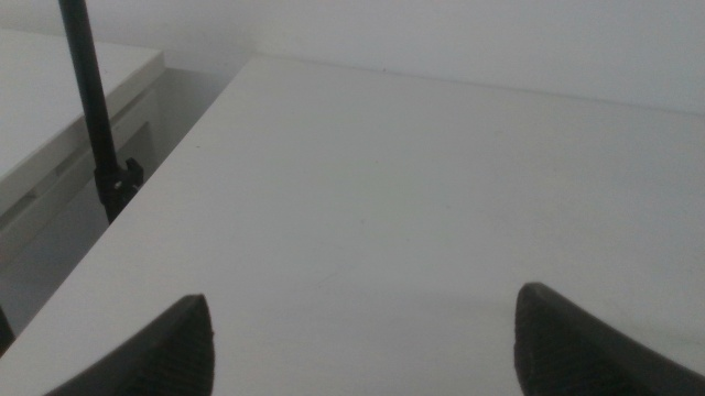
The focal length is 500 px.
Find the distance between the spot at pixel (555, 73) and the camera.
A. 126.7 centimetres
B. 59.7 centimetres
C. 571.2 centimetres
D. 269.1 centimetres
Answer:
B
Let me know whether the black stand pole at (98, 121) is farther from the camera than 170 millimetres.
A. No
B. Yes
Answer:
B
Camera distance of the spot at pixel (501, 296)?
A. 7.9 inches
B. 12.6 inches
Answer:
B
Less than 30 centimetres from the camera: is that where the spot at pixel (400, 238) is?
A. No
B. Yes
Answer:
A
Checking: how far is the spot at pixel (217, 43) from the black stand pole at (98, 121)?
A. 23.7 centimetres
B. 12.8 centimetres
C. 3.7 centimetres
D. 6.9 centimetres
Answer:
A
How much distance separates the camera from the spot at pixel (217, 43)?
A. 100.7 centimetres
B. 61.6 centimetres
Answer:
B
